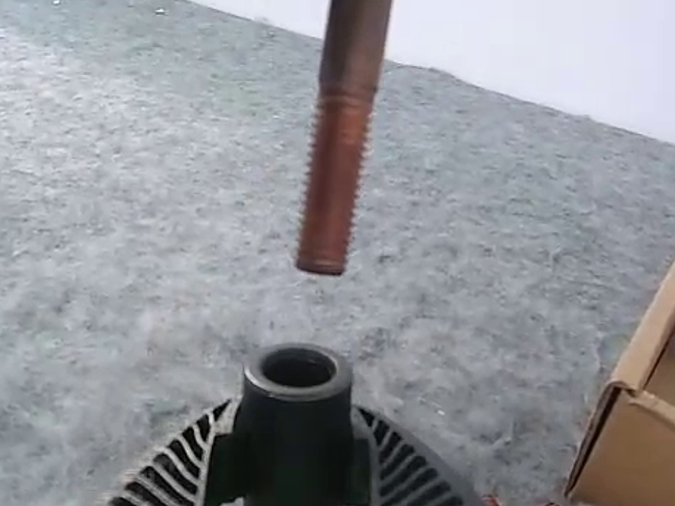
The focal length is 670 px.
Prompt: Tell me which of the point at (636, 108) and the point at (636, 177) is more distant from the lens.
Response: The point at (636, 108)

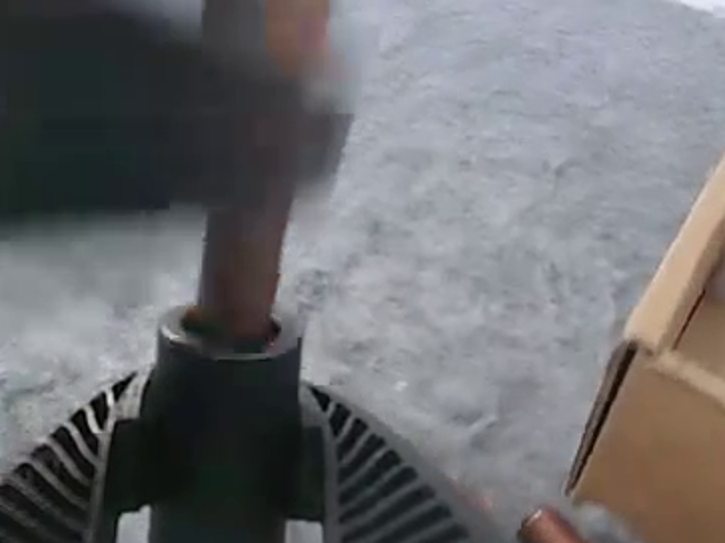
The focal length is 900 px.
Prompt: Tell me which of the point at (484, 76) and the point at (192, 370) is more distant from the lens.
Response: The point at (484, 76)

